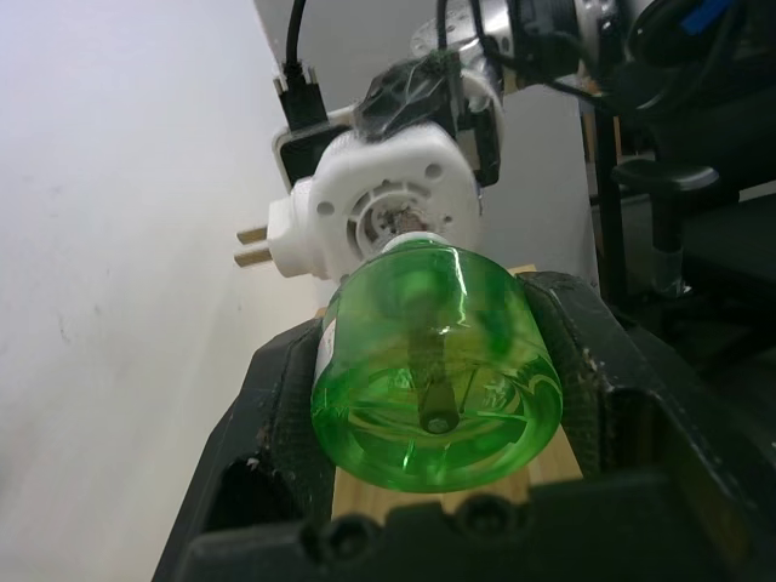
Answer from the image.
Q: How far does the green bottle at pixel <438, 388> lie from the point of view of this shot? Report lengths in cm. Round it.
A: 8 centimeters.
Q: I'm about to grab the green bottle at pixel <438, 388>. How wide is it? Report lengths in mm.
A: 41 millimeters.
